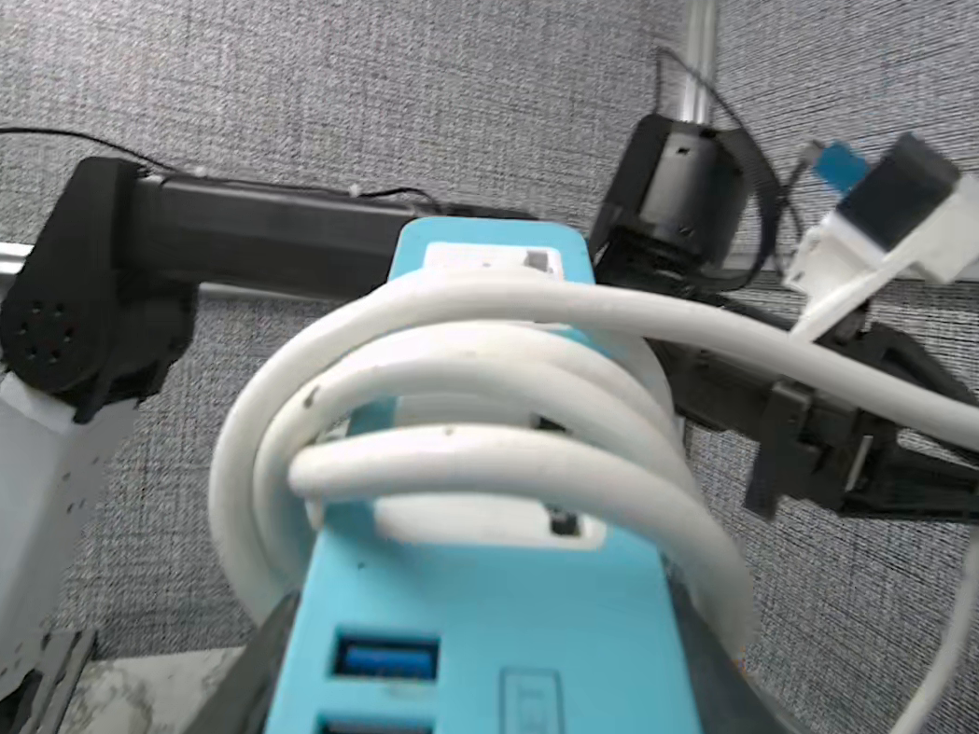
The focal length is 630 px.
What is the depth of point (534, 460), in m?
0.08
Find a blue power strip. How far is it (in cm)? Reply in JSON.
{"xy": [484, 713], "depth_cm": 6.9}
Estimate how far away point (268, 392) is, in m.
0.09
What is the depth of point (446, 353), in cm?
9.0
